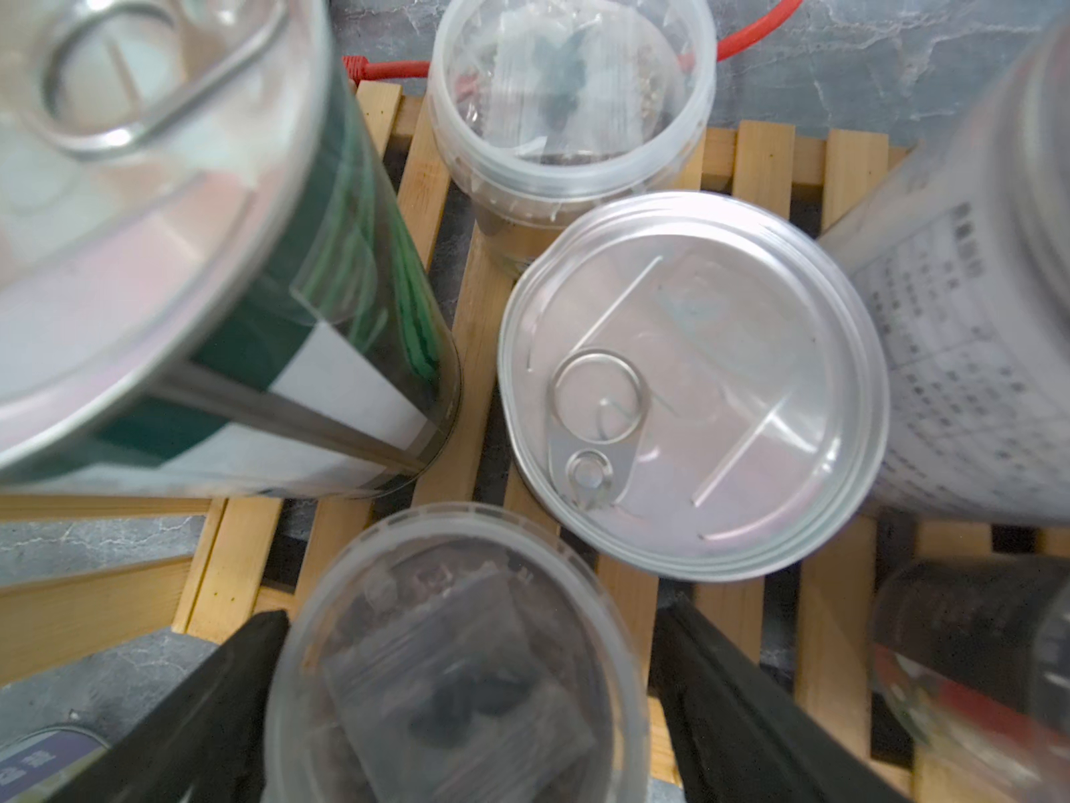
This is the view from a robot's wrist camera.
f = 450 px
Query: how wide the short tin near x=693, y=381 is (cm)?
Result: 7.7 cm
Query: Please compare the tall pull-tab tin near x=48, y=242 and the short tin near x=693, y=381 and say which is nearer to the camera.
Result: the tall pull-tab tin
